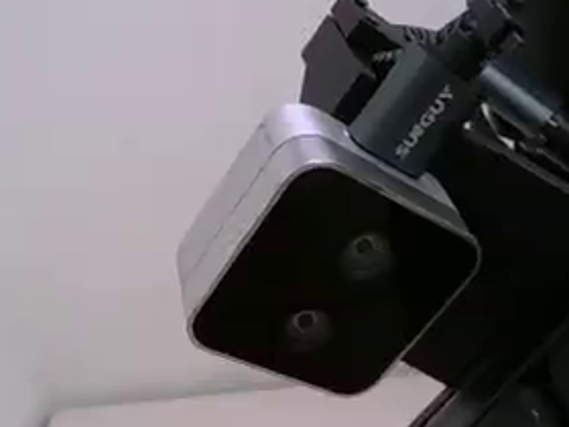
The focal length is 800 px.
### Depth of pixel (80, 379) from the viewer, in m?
0.999 m

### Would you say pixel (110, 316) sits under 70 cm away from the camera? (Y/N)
N

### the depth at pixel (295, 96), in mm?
884 mm

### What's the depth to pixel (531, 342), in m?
0.156 m

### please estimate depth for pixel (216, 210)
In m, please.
0.150 m

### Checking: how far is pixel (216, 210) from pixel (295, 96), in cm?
74.5 cm

